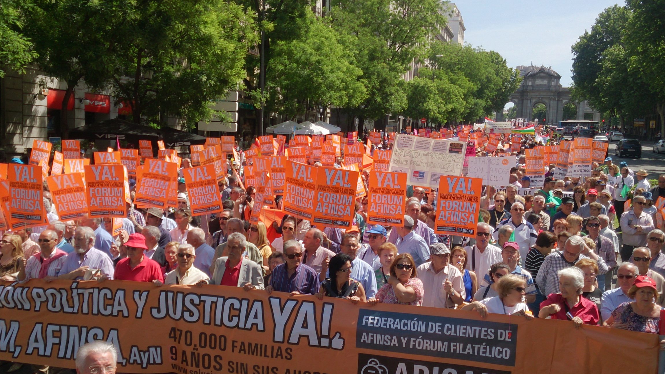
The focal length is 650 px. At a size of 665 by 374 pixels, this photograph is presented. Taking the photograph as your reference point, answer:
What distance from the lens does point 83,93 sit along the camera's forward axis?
83.4ft

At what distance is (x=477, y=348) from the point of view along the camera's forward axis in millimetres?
5195

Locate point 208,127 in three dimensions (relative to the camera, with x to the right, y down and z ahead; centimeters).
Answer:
(-725, -351, 3803)

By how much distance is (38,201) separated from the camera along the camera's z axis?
7779 mm

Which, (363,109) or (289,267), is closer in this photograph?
(289,267)

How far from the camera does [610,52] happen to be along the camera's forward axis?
71.1 m

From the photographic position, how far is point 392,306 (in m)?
5.48

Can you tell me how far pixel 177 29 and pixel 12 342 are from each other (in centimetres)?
1633

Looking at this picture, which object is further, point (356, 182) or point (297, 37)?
point (297, 37)

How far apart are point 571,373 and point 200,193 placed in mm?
5840

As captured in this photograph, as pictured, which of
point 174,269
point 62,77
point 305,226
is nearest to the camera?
point 174,269

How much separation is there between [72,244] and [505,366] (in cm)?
530

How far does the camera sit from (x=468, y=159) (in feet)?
41.8

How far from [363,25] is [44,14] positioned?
2925 centimetres

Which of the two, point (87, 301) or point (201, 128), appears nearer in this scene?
point (87, 301)

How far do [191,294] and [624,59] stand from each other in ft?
227

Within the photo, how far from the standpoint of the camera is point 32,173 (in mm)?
7914

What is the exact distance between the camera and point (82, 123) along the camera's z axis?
25.5 m

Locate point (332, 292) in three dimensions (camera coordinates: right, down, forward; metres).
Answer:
(0.00, 0.94, 5.73)

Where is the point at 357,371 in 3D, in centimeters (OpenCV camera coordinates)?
(21, 156, 543)

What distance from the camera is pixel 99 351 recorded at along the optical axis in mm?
3539

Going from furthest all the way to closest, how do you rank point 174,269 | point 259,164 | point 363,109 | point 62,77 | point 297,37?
point 363,109 > point 297,37 > point 62,77 > point 259,164 > point 174,269

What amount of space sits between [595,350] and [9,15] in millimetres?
15503
